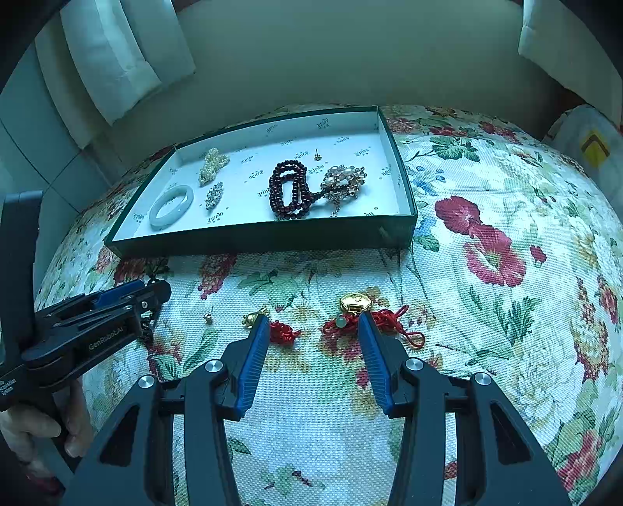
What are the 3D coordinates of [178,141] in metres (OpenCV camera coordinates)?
(-0.376, -0.328, 0.523)

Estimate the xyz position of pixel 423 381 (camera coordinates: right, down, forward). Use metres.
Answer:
(0.034, 0.037, 0.062)

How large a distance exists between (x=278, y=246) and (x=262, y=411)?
0.121m

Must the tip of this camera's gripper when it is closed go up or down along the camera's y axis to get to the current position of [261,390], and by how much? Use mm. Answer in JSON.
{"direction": "down", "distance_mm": 45}

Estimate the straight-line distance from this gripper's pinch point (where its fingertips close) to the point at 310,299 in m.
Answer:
0.036

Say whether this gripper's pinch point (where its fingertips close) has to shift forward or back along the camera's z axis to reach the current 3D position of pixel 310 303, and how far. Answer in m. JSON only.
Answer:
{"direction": "forward", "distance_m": 0.033}

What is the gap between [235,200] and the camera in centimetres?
24.2

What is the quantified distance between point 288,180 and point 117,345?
218 mm

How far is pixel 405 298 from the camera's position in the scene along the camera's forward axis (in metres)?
0.151

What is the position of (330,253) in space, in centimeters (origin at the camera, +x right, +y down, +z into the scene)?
(1.2, -0.5, 18.2)

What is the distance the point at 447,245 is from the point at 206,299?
0.646 ft

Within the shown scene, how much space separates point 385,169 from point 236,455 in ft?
0.907

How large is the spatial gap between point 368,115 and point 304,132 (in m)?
0.093

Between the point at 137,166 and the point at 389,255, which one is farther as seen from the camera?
the point at 137,166

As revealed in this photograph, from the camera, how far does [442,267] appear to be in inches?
6.19

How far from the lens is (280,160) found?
0.273 m

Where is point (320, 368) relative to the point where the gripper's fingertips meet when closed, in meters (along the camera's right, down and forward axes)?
(0.003, 0.029, 0.006)

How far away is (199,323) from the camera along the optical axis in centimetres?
16.7

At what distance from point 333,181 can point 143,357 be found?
9.27 inches

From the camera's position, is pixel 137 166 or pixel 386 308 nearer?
pixel 386 308

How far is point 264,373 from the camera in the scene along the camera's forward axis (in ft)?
0.452

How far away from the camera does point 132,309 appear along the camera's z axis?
10.7cm

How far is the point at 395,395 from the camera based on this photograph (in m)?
0.061

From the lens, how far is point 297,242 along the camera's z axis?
0.583 ft

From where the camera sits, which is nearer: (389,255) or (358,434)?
(358,434)

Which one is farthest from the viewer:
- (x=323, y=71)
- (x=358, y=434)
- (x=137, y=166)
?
(x=137, y=166)

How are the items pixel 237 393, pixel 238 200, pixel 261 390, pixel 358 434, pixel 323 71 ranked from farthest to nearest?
pixel 323 71, pixel 238 200, pixel 261 390, pixel 358 434, pixel 237 393
